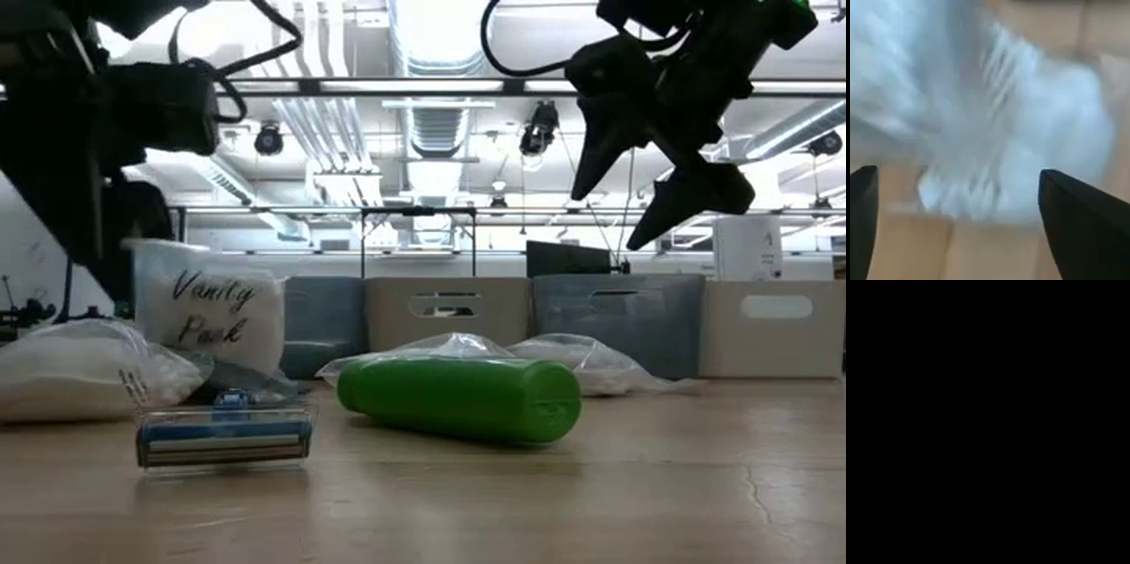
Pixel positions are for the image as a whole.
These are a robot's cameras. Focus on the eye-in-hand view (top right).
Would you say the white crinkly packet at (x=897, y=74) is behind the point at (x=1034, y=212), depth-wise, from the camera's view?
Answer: No.
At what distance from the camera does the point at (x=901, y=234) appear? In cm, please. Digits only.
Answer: 16.8
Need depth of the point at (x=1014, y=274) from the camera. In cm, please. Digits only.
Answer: 19.5
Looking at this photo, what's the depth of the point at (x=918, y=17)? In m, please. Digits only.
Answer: 0.146
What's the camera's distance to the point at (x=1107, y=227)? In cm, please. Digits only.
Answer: 8.0
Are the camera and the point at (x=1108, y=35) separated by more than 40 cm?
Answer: No.
